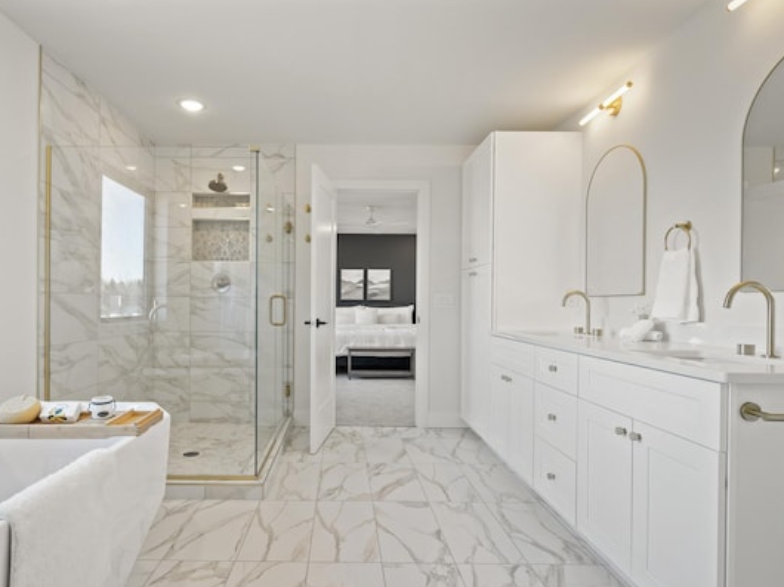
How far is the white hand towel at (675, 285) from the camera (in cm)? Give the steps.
Edge pixels: (680, 248), (680, 322)
Actual size ~ 33.8 cm
Apparent size = 322 - 248 = 74 px
Focal length ~ 470 px
Depth = focal length * actual size / apparent size = 470 * 33.8 / 74 = 214.7 cm
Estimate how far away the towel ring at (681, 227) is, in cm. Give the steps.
Edge pixels: (689, 221), (689, 248)
Actual size ~ 12.4 cm
Apparent size = 248 - 221 = 27 px
Depth = focal length * actual size / apparent size = 470 * 12.4 / 27 = 215.9 cm
